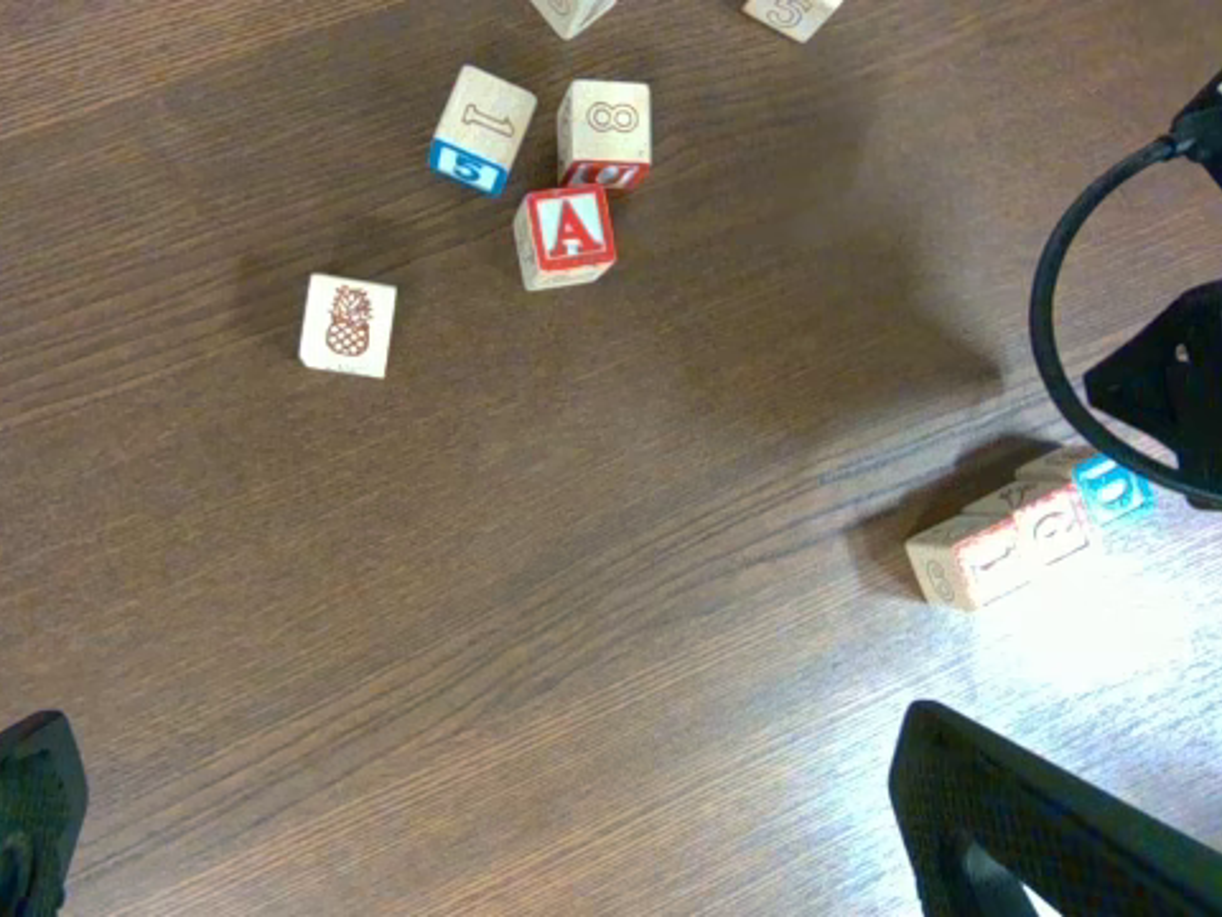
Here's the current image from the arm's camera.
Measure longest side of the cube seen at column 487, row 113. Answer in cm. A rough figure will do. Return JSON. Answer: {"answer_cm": 4}
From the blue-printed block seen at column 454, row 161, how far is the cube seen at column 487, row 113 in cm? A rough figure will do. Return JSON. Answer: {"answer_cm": 2}
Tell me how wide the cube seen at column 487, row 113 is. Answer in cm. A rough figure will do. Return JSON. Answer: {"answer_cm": 3}
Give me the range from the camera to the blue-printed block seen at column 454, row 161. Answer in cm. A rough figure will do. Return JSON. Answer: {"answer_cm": 31}
